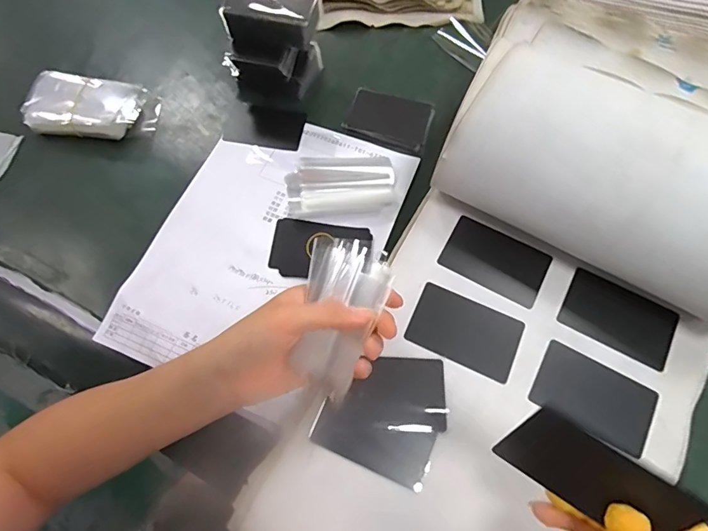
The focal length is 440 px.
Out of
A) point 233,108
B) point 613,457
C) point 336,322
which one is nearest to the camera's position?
point 613,457

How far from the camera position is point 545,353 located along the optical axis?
35.4 centimetres

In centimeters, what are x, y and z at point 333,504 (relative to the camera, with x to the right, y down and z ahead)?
(-1.5, 16.7, 30.9)

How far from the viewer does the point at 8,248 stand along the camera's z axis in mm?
419

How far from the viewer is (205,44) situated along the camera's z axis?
0.528 m

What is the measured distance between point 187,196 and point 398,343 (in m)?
0.261

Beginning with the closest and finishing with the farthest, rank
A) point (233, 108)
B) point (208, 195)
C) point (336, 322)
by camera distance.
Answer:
point (336, 322) < point (208, 195) < point (233, 108)

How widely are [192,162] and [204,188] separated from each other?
0.121 feet

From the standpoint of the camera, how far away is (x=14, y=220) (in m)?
0.432

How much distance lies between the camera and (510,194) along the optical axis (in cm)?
34.6

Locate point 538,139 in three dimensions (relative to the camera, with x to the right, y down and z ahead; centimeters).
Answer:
(13.6, -9.3, 33.3)

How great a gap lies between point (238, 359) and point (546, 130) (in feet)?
0.906

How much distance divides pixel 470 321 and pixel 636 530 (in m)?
0.174

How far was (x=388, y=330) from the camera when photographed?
0.293 m

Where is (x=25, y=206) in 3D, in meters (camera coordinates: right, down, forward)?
(-0.340, -0.061, 0.440)

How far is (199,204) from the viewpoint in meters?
0.440

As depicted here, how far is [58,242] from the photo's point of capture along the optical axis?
1.405ft

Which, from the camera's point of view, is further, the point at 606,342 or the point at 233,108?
the point at 233,108

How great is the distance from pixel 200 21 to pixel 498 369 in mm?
529

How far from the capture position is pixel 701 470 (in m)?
0.363

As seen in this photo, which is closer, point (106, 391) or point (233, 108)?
point (106, 391)

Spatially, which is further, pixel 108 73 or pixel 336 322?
pixel 108 73

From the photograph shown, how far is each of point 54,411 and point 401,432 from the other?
0.272 meters
